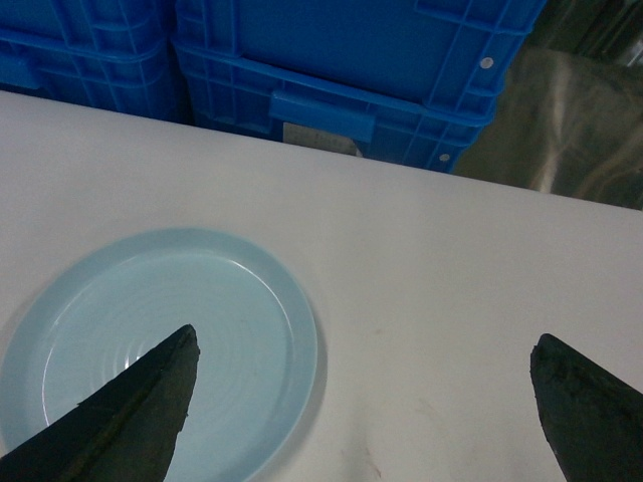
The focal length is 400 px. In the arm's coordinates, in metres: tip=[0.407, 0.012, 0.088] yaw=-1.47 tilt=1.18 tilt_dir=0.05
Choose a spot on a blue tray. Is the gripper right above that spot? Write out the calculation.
Blue tray: at (216, 311)
Going straight down, the gripper lands at: (301, 461)
Gap right in the image ≈ -0.065 m
Gap up in the image ≈ 0.091 m
Image right, in the arm's axes = (cos(yaw), sin(yaw)) = (cos(-1.47), sin(-1.47)) = (0.101, -0.995)
Image up, in the arm's axes = (-sin(yaw), cos(yaw)) = (0.995, 0.101)
Move = gap right × image right + gap up × image up = -0.065 × (0.101, -0.995) + 0.091 × (0.995, 0.101) = (0.084, 0.074) m
Target = tip + move = (0.407, 0.012) + (0.084, 0.074) = (0.491, 0.086) m
Distance to move = √(0.084² + 0.074²) = 0.112 m
Lined up (within 0.02 m)? 0.112 ≥ 0.02, so no
